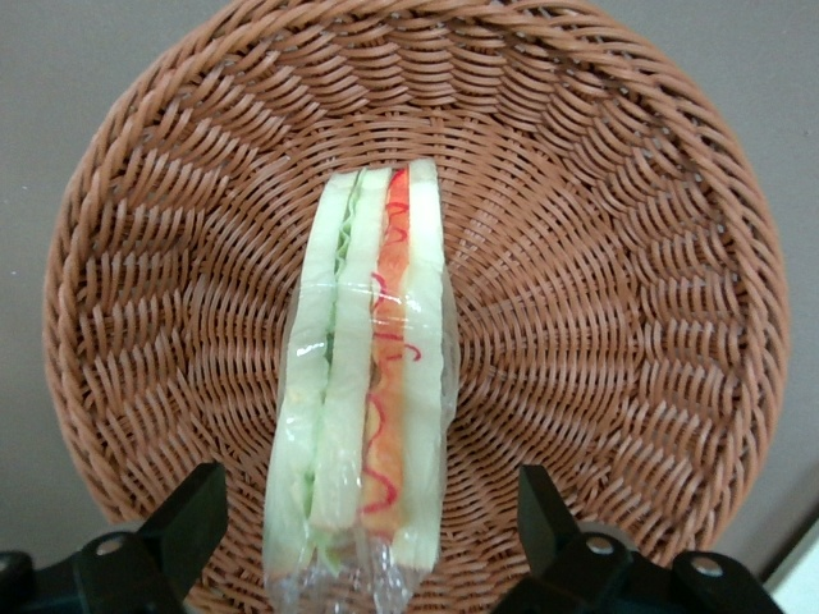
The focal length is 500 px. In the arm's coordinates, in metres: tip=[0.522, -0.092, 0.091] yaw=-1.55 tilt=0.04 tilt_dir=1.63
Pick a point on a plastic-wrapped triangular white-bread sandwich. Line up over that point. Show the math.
Plastic-wrapped triangular white-bread sandwich: at (365, 421)
Going straight down, the gripper lands at: (376, 472)
Gap right in the picture ≈ 0.000 m
Gap up in the picture ≈ 0.026 m
Picture right, in the arm's axes = (cos(yaw), sin(yaw)) = (cos(-1.55), sin(-1.55)) = (0.021, -1.000)
Picture up, in the arm's axes = (-sin(yaw), cos(yaw)) = (1.000, 0.021)
Move = gap right · picture right + gap up · picture up = 0.000 · (0.021, -1.000) + 0.026 · (1.000, 0.021) = (0.026, 0.001) m
Goal = tip + move = (0.522, -0.092) + (0.026, 0.001) = (0.548, -0.091) m
Length of the move = √(0.026² + 0.001²) = 0.026 m
Lined up before moving (within 0.02 m)? 0.026 ≥ 0.02, so no
